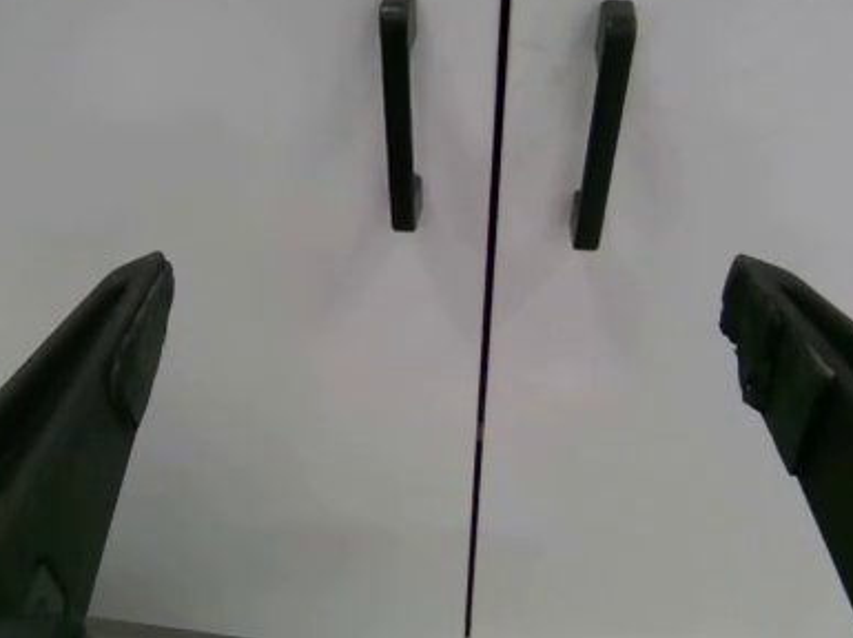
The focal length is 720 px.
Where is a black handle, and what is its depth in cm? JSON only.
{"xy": [614, 14], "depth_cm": 26.3}
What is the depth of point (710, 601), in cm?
50.7
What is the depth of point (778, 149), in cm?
30.0
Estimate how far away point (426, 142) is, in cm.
31.8
